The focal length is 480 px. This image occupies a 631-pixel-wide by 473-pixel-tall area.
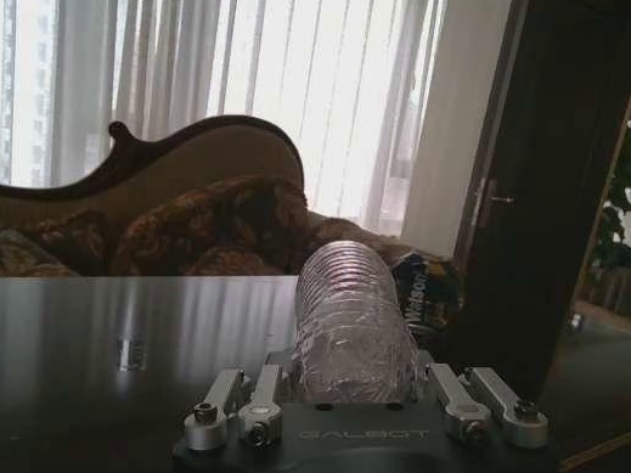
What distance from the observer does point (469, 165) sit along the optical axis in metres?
2.367

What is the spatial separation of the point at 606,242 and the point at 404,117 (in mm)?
1845

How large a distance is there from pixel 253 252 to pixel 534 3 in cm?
166.3

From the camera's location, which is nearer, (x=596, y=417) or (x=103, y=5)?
(x=596, y=417)

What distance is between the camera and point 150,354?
16.80 inches

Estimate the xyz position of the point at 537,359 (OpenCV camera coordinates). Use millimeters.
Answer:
(288, 159, 607)

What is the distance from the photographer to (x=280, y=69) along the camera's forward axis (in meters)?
2.659

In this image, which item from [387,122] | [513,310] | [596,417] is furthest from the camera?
[387,122]

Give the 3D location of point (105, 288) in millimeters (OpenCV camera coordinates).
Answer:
(-248, 62, 565)

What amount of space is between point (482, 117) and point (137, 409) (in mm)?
2300

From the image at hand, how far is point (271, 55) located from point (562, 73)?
4.806 feet

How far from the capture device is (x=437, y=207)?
254.2cm

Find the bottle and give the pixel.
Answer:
(353, 325)

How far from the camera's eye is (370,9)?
287.4 centimetres

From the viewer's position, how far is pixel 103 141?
7.301 ft

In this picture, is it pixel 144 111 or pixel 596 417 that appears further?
pixel 144 111

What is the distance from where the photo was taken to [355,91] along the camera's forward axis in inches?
115.89

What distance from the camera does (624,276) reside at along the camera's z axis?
374.3 centimetres
